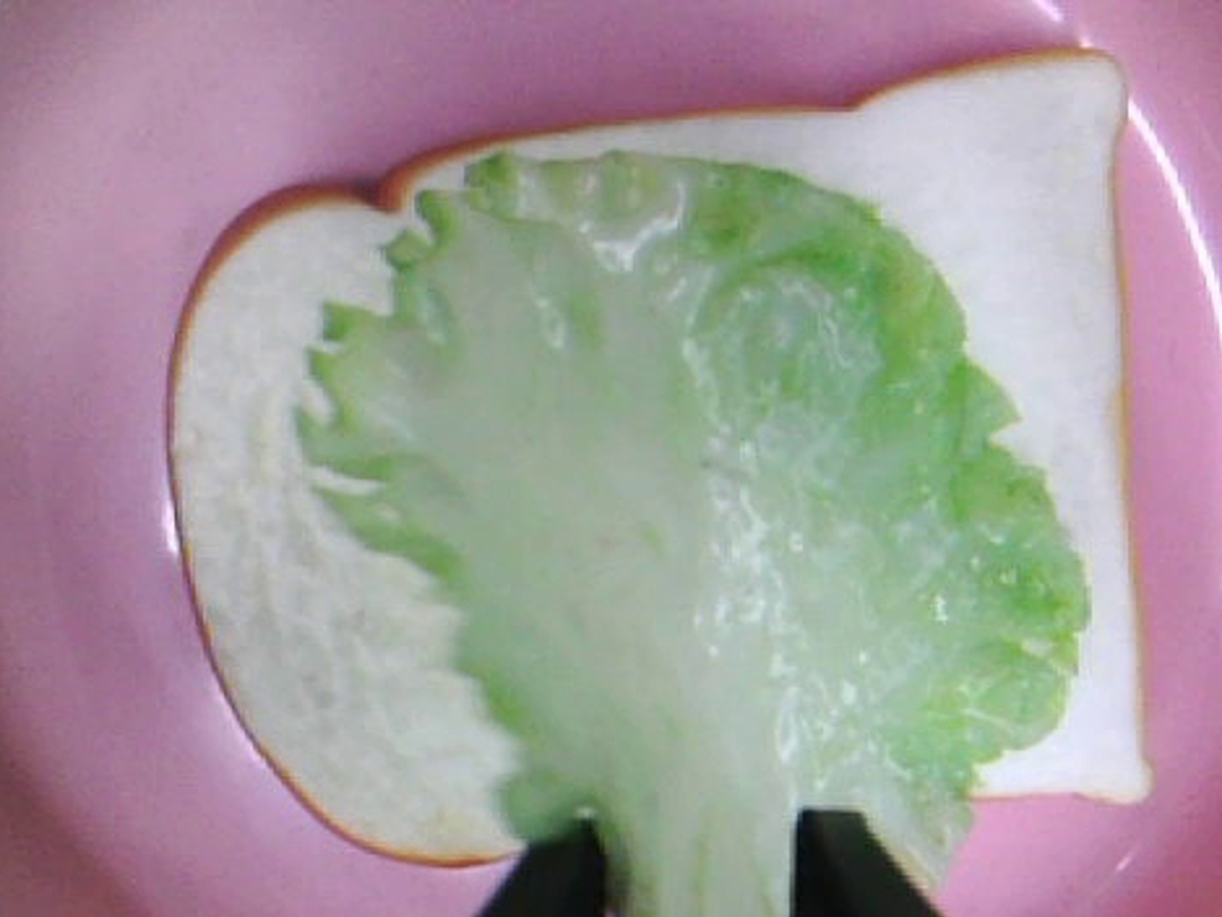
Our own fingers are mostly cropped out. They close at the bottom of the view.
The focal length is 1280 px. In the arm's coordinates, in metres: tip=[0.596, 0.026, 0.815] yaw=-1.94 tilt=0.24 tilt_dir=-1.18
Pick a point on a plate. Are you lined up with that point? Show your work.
Plate: pixel (76, 144)
Spot straight below the gripper: (599, 681)
Error right in the picture ≈ -0.066 m
Error up in the picture ≈ 0.073 m
Picture right, in the arm's axes = (cos(yaw), sin(yaw)) = (cos(-1.94), sin(-1.94)) = (-0.361, -0.933)
Picture up, in the arm's axes = (-sin(yaw), cos(yaw)) = (0.933, -0.361)
Move = error right × picture right + error up × picture up = -0.066 × (-0.361, -0.933) + 0.073 × (0.933, -0.361) = (0.092, 0.035) m
Target = tip + move = (0.596, 0.026) + (0.092, 0.035) = (0.688, 0.061) m
Length of the move = √(0.092² + 0.035²) = 0.098 m
Lined up (within 0.02 m)? 0.098 ≥ 0.02, so no
